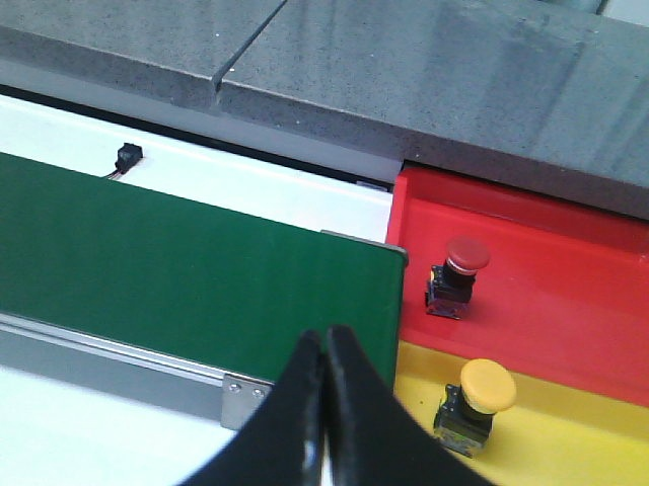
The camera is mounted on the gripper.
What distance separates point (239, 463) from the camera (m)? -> 0.065m.
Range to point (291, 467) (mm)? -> 64mm.
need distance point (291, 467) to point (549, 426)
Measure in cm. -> 40.8cm.
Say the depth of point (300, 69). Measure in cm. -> 59.6cm.
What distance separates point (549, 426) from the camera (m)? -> 0.404m.
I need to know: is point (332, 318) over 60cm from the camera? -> No.
